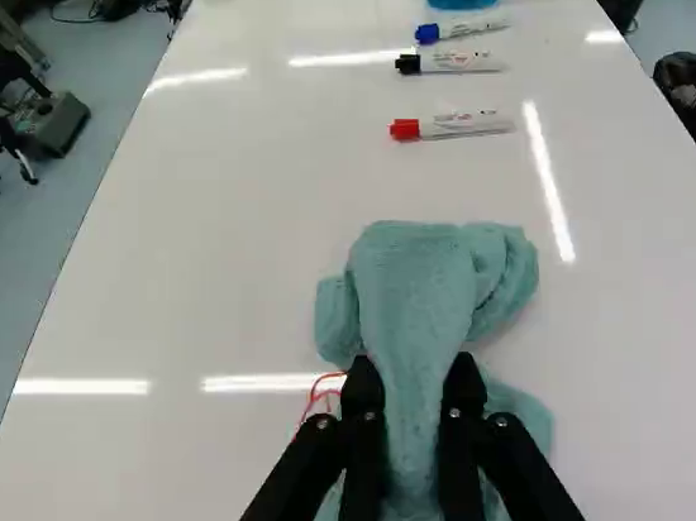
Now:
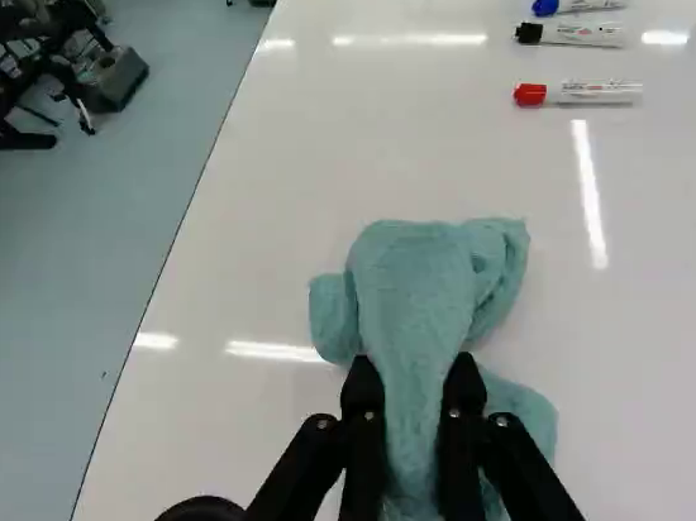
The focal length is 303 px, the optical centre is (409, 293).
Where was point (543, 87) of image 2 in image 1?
[415, 122]
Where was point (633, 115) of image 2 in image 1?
[508, 140]
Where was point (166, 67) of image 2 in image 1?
[108, 109]
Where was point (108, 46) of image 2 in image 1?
[45, 93]
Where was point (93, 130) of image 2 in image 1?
[35, 180]
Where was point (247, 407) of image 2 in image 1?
[104, 501]
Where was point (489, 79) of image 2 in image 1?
[368, 115]
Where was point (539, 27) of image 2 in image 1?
[417, 58]
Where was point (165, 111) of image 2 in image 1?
[108, 153]
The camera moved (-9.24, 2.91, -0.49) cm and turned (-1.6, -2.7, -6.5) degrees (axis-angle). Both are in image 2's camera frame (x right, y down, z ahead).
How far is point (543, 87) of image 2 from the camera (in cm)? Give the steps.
In image 1: (415, 122)
Lens distortion: small
Without the rotation = (415, 122) rotated by (1.6, 2.7, 6.5) degrees = (450, 113)
Shift in x = 450 − 543 = -93 px
Pixels from centre = 450 − 409 = 41 px
Depth = (focal length × move right − pixels from centre × move ahead) ÷ shift = (303 × (-9.24) − 41 × (-0.49)) ÷ (-93) = (-2799.72 − (-20.09)) ÷ (-93) = -2779.63 ÷ (-93) = 29.9 cm
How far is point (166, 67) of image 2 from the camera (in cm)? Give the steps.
In image 1: (108, 109)
Lens distortion: too large to triangulate
Estimated depth ≈ 172.0 cm
